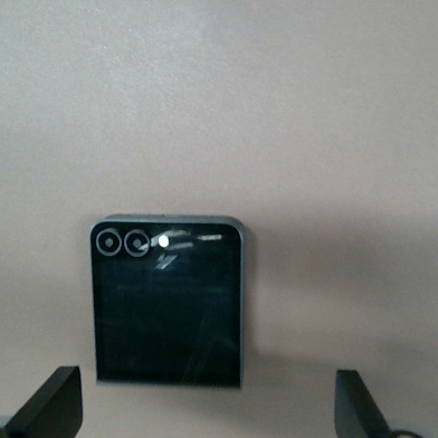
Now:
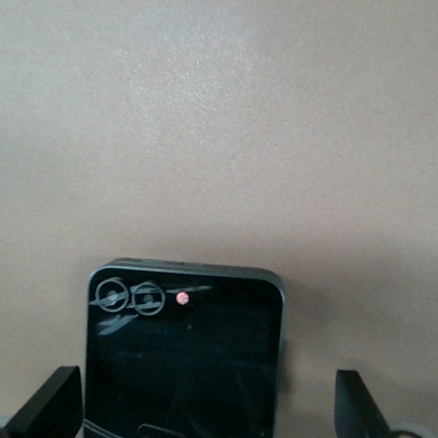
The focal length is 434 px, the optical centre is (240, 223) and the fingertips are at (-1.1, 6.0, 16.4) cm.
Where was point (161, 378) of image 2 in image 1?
[152, 304]
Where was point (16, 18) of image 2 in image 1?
[13, 23]
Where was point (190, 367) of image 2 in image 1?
[174, 294]
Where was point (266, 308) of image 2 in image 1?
[229, 249]
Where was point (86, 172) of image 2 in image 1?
[81, 147]
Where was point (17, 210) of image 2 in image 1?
[27, 182]
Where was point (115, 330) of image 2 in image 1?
[113, 269]
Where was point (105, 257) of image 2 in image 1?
[102, 213]
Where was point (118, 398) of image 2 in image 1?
[120, 321]
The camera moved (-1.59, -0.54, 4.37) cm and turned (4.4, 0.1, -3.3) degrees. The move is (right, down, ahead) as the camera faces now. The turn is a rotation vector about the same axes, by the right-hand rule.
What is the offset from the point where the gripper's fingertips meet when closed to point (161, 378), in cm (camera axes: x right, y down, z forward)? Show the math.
Match in image 1: (152, 304)
Lens distortion: small
Without the rotation = (152, 304) rotated by (-4.4, -0.1, 3.3) degrees = (144, 334)
Shift in y = 334 - 378 = -44 px
Pixels from centre = 334 - 223 = 111 px
Depth = (focal length * move down - pixels from centre * move ahead) / shift = (434 * (-0.54) - 111 * 4.37) / (-44) = (-234.36 - 485.07) / (-44) = -719.43 / (-44) = 16.4 cm
Right of the camera = (x - centre x) * depth / focal length = (161 - 240) * 16.4 / 434 = -3.0 cm
Down from the camera = (y - centre y) * depth / focal length = (378 - 223) * 16.4 / 434 = 5.9 cm
From the fingertips = (right, down, depth) - fingertips = (-3.0, 5.9, 16.4) - (-1.1, 6.0, 16.4) = (-1.9, -0.1, 0.0) cm
Is that point where the fingertips would close? yes
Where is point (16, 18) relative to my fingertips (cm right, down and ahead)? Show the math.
Match in image 1: (13, 23)
Lens distortion: small
Without the rotation = (13, 23) rotated by (-4.4, -0.1, 3.3) degrees = (30, 50)
Shift in y = 50 - 18 = 32 px
Pixels from centre = 50 - 223 = -173 px
Depth = (focal length * move down - pixels from centre * move ahead) / shift = (434 * (-0.54) - (-173) * 4.37) / 32 = (-234.36 - (-756.01)) / 32 = 521.65 / 32 = 16.3 cm
Right of the camera = (x - centre x) * depth / focal length = (16 - 240) * 16.3 / 434 = -8.4 cm
Down from the camera = (y - centre y) * depth / focal length = (18 - 223) * 16.3 / 434 = -7.7 cm
From the fingertips = (right, down, depth) - fingertips = (-8.4, -7.7, 16.3) - (-1.1, 6.0, 16.4) = (-7.3, -13.7, -0.1) cm
Is that point where the fingertips would close? no
